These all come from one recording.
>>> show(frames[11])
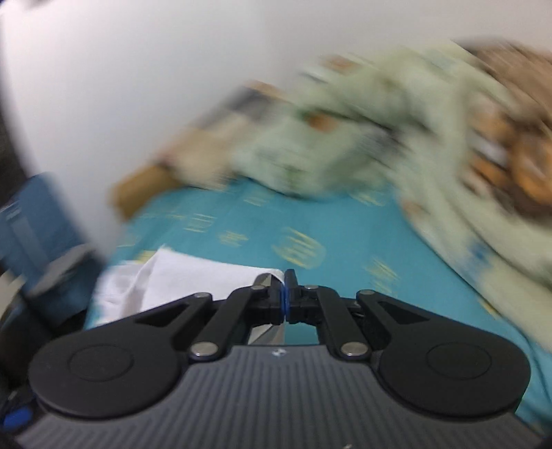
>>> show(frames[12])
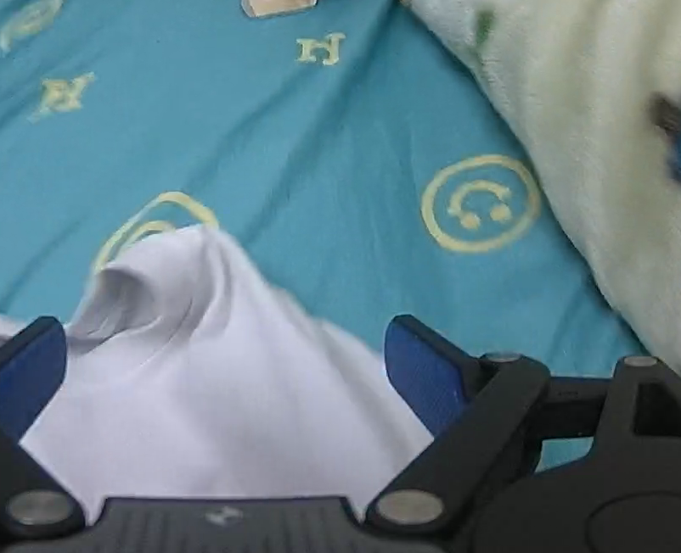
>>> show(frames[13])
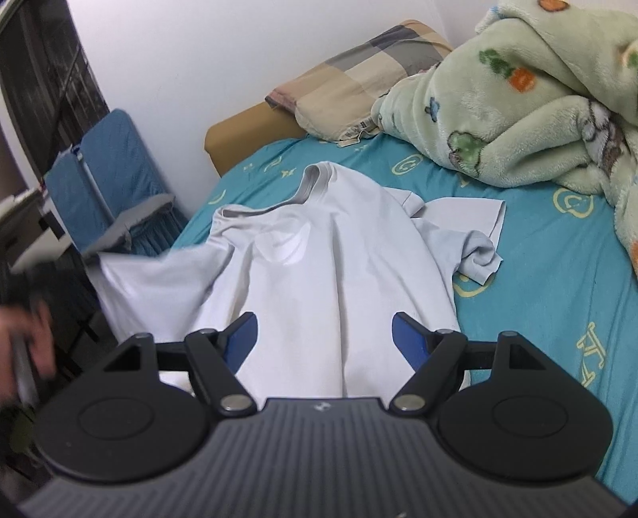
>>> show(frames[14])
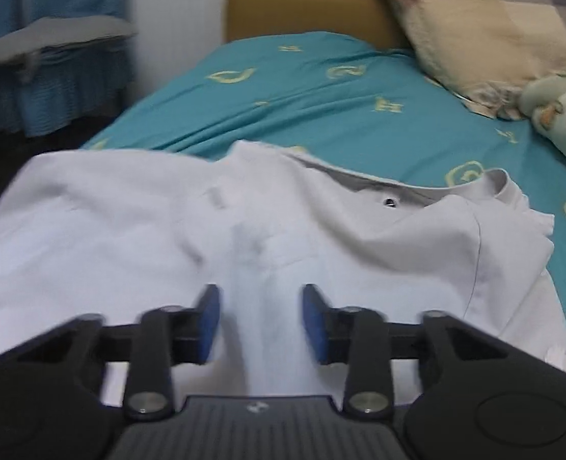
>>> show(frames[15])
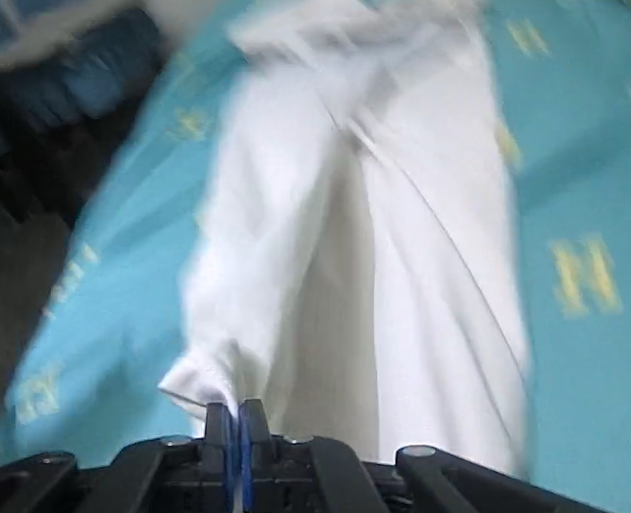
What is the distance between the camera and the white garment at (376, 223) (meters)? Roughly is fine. 0.38 m
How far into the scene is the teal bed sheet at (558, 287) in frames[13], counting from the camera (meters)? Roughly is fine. 0.23 m
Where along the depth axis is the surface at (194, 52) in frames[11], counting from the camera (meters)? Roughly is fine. 1.11 m
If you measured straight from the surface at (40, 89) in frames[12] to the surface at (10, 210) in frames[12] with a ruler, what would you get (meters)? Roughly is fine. 0.13 m
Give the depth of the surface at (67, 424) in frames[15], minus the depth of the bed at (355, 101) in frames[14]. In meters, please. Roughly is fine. -0.13 m
